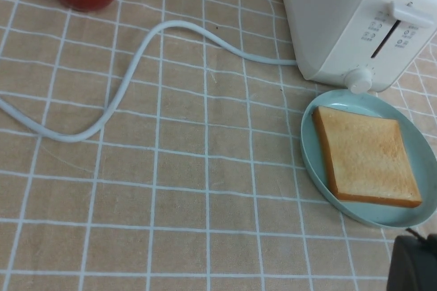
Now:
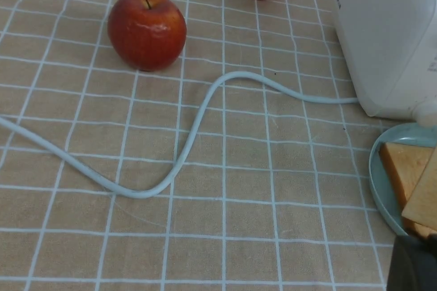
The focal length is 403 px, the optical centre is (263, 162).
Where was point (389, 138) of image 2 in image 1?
[322, 102]
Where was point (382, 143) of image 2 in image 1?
[315, 106]
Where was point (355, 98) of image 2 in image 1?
[294, 61]
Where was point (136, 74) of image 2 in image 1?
[68, 13]
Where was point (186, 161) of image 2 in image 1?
[118, 108]
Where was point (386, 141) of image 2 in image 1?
[319, 105]
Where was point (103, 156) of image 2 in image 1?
[28, 96]
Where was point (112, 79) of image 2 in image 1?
[41, 16]
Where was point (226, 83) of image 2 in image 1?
[165, 32]
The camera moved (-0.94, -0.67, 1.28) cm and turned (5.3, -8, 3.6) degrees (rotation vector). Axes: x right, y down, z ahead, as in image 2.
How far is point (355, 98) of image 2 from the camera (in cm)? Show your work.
Match in image 1: (294, 61)
Lens distortion: small
With the camera's turn undone = (294, 61) rotated by (-5.3, 8, -3.6) degrees = (345, 95)
Disparity in x = 345 − 355 = -10 px
Pixels from centre = 345 − 263 = 82 px
Depth = (focal length × move right − pixels from centre × move ahead) / disparity = (403 × (-0.94) − 82 × 1.28) / (-10) = (-378.82 − 104.96) / (-10) = -483.78 / (-10) = 48.4 cm
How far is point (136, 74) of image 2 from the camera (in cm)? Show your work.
Match in image 1: (68, 13)
Lens distortion: small
With the camera's turn undone = (68, 13) rotated by (-5.3, 8, -3.6) degrees = (131, 71)
Disparity in x = 131 − 136 = -5 px, too small to triangulate
Estimated depth ≈ 43.8 cm
